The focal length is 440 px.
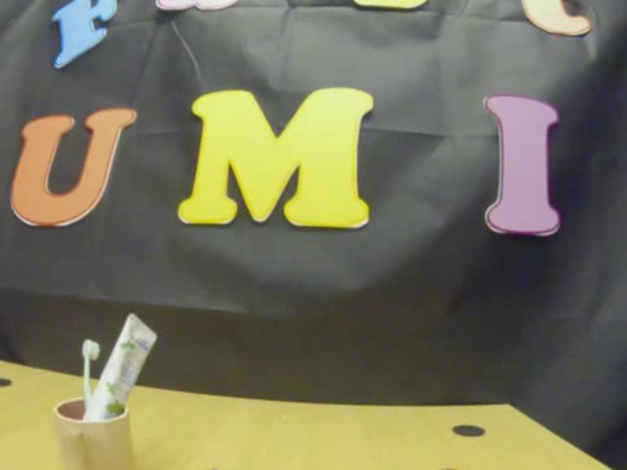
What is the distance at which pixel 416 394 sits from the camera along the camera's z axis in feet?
2.254

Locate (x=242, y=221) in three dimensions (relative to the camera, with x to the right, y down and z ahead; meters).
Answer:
(-0.124, -0.028, 0.745)

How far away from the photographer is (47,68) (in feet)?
2.815

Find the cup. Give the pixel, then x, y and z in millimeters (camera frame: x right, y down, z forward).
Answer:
[96, 452], at (-199, 207, 295)

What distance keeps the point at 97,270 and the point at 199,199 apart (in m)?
0.251

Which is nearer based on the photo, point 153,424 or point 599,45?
point 153,424

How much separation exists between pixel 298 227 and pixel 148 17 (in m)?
0.714

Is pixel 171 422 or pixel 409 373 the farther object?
pixel 409 373

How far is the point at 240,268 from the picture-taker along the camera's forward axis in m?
0.726

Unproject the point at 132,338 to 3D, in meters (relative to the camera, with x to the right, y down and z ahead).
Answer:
(-0.178, 0.108, 0.375)

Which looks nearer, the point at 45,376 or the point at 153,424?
the point at 153,424

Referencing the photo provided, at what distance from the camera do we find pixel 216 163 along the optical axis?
30.39 inches

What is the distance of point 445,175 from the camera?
71.9 cm

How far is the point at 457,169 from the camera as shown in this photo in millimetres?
718

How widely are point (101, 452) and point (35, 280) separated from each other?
597 millimetres

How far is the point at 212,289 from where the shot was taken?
2.377ft

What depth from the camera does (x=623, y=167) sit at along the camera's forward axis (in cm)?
66.3

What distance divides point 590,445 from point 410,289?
1.688 ft
